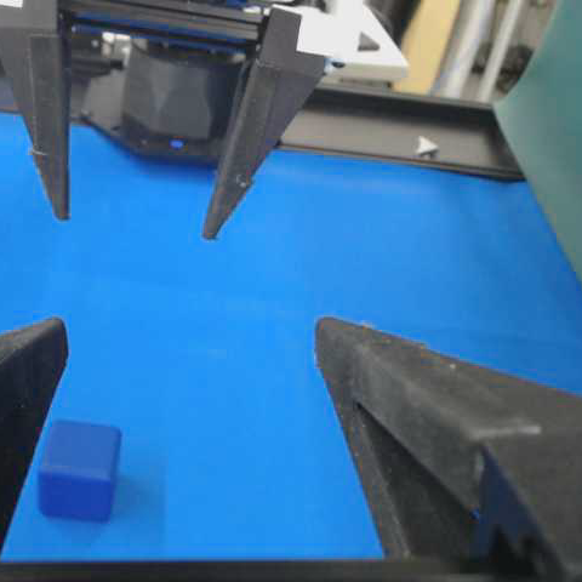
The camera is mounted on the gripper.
> Along the viewing direction, how far away is the small dark navy-blue cube?
(A) 42.0 cm
(B) 21.2 cm
(A)
> the small dark navy-blue cube, width
(A) 2.9 cm
(B) 4.1 cm
(C) 2.0 cm
(B)
